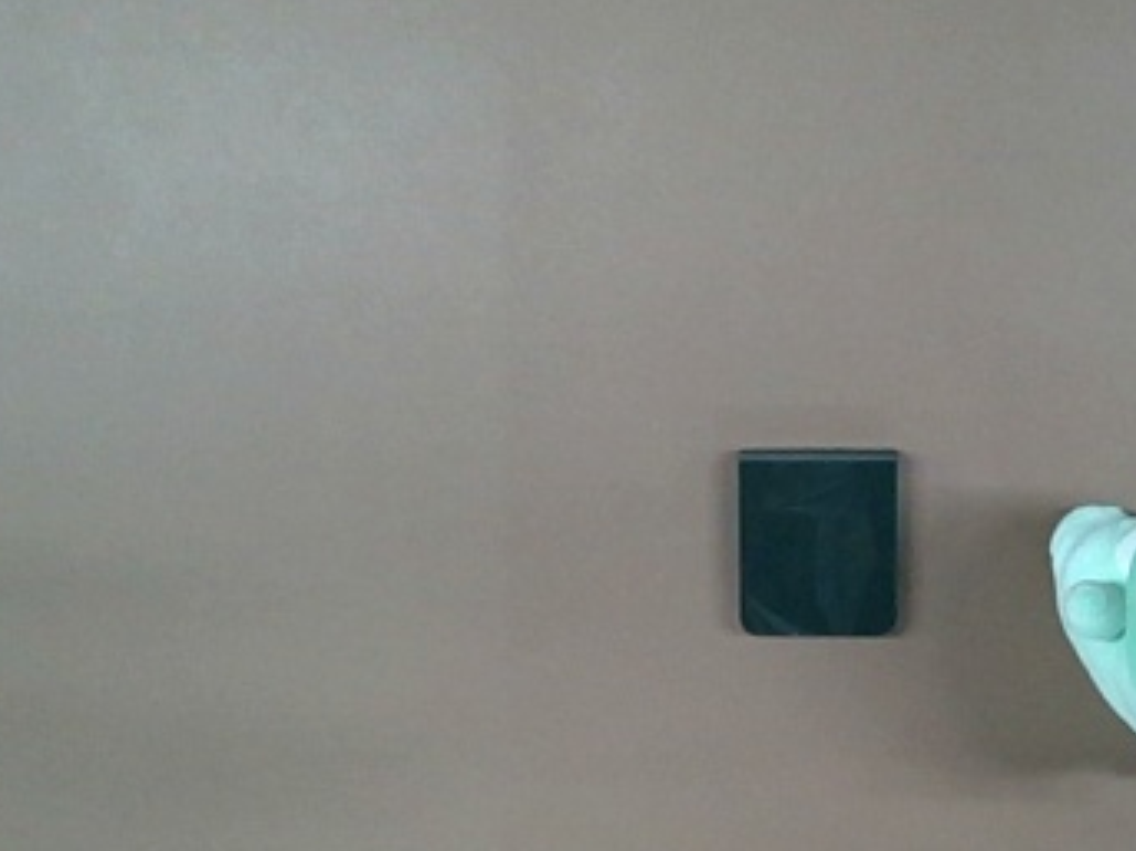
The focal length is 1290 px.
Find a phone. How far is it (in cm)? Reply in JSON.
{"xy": [819, 544], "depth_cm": 58.0}
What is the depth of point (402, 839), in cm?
62.6
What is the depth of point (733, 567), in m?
0.59
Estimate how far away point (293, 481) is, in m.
0.60
